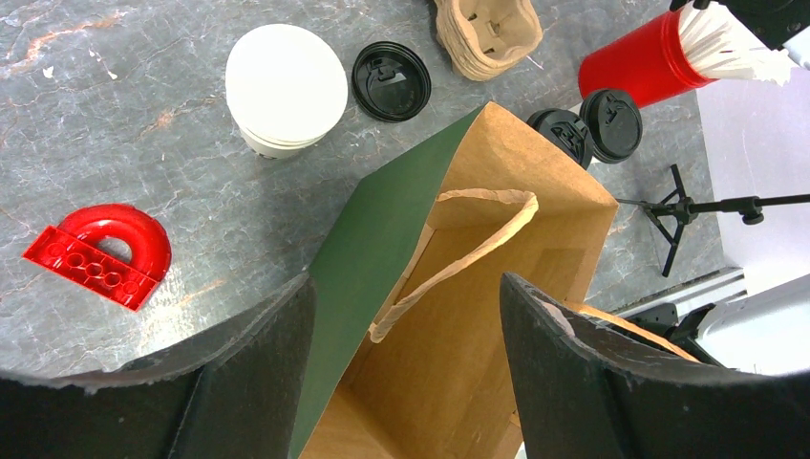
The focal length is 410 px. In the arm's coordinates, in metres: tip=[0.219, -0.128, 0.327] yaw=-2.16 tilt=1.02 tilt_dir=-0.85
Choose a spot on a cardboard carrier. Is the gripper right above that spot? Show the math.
Cardboard carrier: pixel (412, 236)
Where the gripper would land: (294, 273)
Offset right in the image ≈ 0.029 m
Offset up in the image ≈ 0.022 m
Image right, in the arm's axes = (cos(yaw), sin(yaw)) = (cos(-2.16), sin(-2.16)) = (-0.556, -0.831)
Image up, in the arm's axes = (-sin(yaw), cos(yaw)) = (0.831, -0.556)
Move = offset right × image right + offset up × image up = 0.029 × (-0.556, -0.831) + 0.022 × (0.831, -0.556) = (0.002, -0.036) m
Target = tip + move = (0.219, -0.128) + (0.002, -0.036) = (0.221, -0.164) m
Length of the move = √(0.002² + (-0.036)²) = 0.036 m
Lined up (within 0.02 m)? 0.036 ≥ 0.02, so no
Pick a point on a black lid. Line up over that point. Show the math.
Black lid: pixel (389, 72)
Where the gripper would land: (294, 273)
Offset right in the image ≈ 0.100 m
Offset up in the image ≈ 0.230 m
Image right, in the arm's axes = (cos(yaw), sin(yaw)) = (cos(-2.16), sin(-2.16)) = (-0.556, -0.831)
Image up, in the arm's axes = (-sin(yaw), cos(yaw)) = (0.831, -0.556)
Move = offset right × image right + offset up × image up = 0.100 × (-0.556, -0.831) + 0.230 × (0.831, -0.556) = (0.136, -0.211) m
Target = tip + move = (0.219, -0.128) + (0.136, -0.211) = (0.355, -0.339) m
Length of the move = √(0.136² + (-0.211)²) = 0.251 m
Lined up already (within 0.02 m)? 0.251 ≥ 0.02, so no
